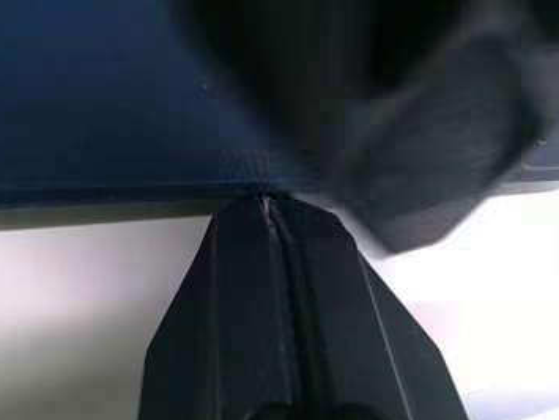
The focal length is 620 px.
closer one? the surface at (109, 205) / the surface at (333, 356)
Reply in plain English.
In the comparison between the surface at (109, 205) and the surface at (333, 356), the closer to the camera is the surface at (333, 356).

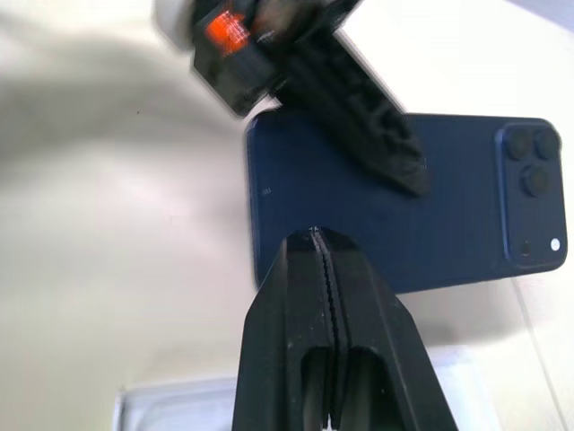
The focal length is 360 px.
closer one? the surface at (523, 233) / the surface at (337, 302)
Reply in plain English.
In the comparison between the surface at (523, 233) and the surface at (337, 302), the closer to the camera is the surface at (337, 302).

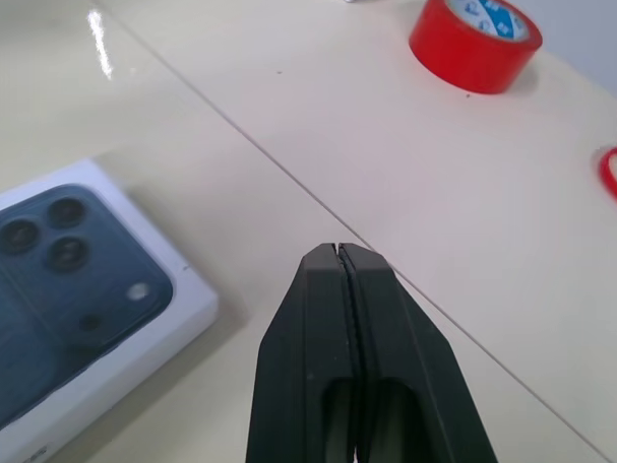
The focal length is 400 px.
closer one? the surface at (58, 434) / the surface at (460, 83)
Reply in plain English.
In the comparison between the surface at (58, 434) and the surface at (460, 83), the closer to the camera is the surface at (58, 434).

